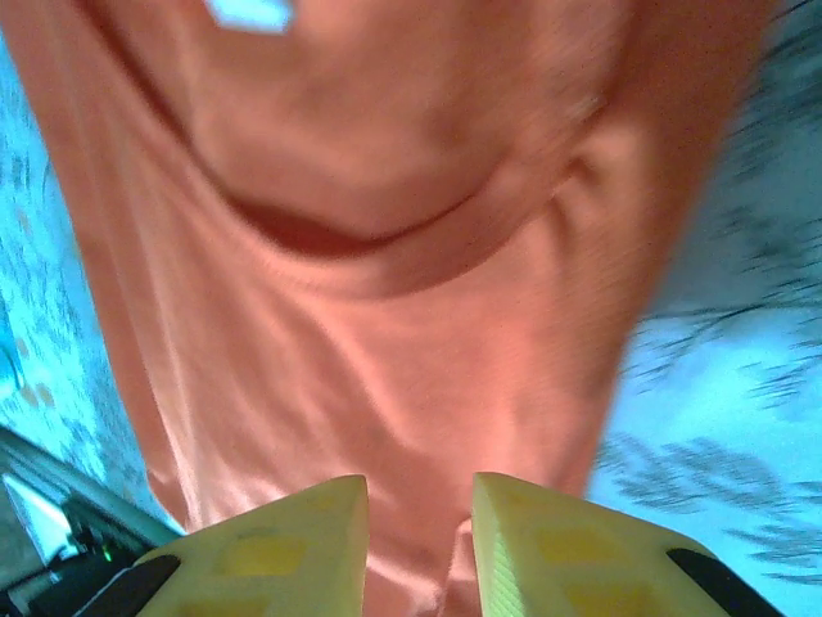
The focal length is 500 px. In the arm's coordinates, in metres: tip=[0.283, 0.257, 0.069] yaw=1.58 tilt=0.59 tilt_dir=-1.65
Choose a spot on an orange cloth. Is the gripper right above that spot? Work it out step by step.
Orange cloth: pixel (378, 232)
Spot straight below the gripper: (520, 387)
Gap right in the picture ≈ -0.036 m
Gap up in the picture ≈ 0.039 m
Picture right, in the arm's axes = (cos(yaw), sin(yaw)) = (cos(1.58), sin(1.58)) = (-0.009, 1.000)
Picture up, in the arm's axes = (-sin(yaw), cos(yaw)) = (-1.000, -0.009)
Move = gap right × picture right + gap up × picture up = -0.036 × (-0.009, 1.000) + 0.039 × (-1.000, -0.009) = (-0.039, -0.036) m
Target = tip + move = (0.283, 0.257) + (-0.039, -0.036) = (0.244, 0.221) m
Length of the move = √((-0.039)² + (-0.036)²) = 0.053 m
Lined up (within 0.02 m)? 0.053 ≥ 0.02, so no
